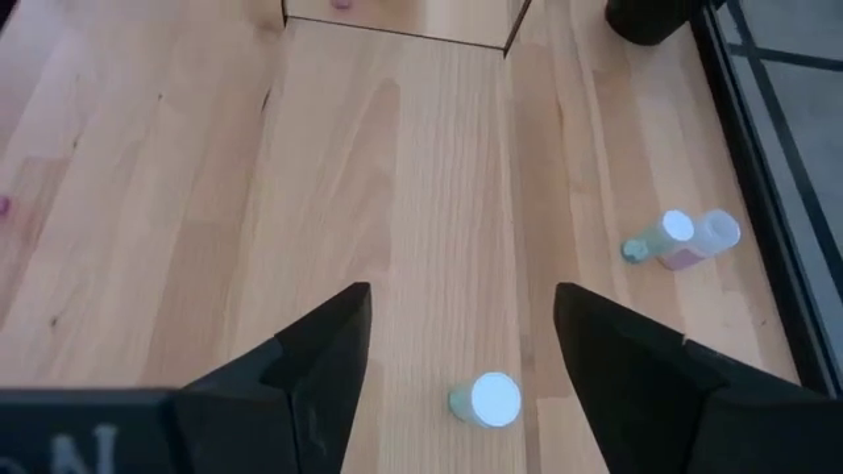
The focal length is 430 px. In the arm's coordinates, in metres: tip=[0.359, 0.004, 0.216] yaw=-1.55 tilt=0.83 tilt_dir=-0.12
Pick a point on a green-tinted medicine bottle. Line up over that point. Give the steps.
Green-tinted medicine bottle: pixel (481, 398)
Spot straight below the gripper: (395, 386)
Gap right in the image ≈ 0.039 m
Gap up in the image ≈ -0.012 m
Image right, in the arm's axes = (cos(yaw), sin(yaw)) = (cos(-1.55), sin(-1.55)) = (0.021, -1.000)
Image up, in the arm's axes = (-sin(yaw), cos(yaw)) = (1.000, 0.021)
Move = gap right * image right + gap up * image up = 0.039 * (0.021, -1.000) + (-0.012) * (1.000, 0.021) = (-0.011, -0.039) m
New position = tip + move = (0.359, 0.004) + (-0.011, -0.039) = (0.348, -0.035) m
Distance to move = sqrt((-0.011)^2 + (-0.039)^2) = 0.041 m
Lined up before the move (within 0.02 m)? 0.041 >= 0.02, so no
